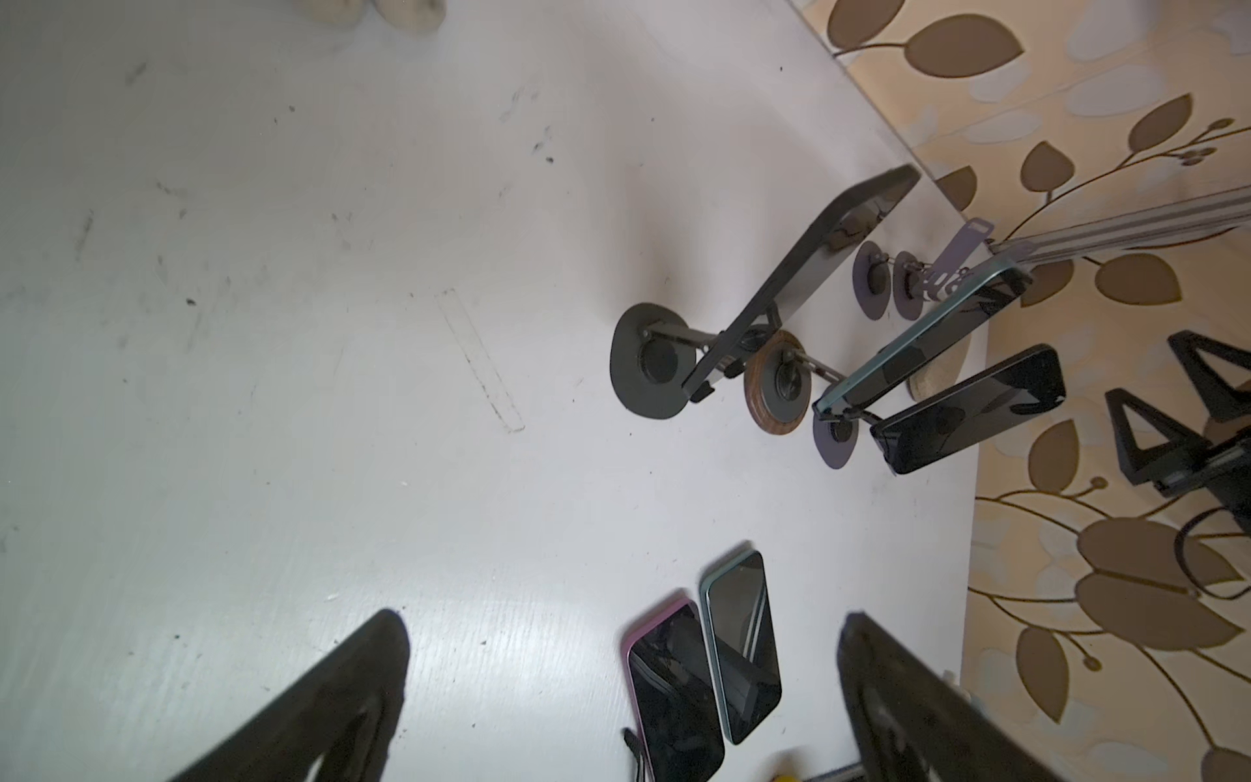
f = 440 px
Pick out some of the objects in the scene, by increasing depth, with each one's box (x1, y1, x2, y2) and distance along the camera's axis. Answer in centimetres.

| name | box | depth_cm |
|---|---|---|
| black smartphone | [682, 166, 920, 397] | 17.5 |
| light blue smartphone | [812, 242, 1033, 420] | 26.3 |
| black metal bracket | [640, 322, 717, 350] | 29.5 |
| pink smartphone | [622, 596, 725, 782] | 32.8 |
| round base phone stand | [610, 166, 920, 433] | 32.8 |
| round base phone stand | [812, 242, 1064, 473] | 36.1 |
| black smartphone | [870, 345, 1066, 474] | 36.2 |
| light blue smartphone | [700, 549, 782, 745] | 36.7 |
| round base phone stand | [852, 240, 891, 321] | 50.8 |

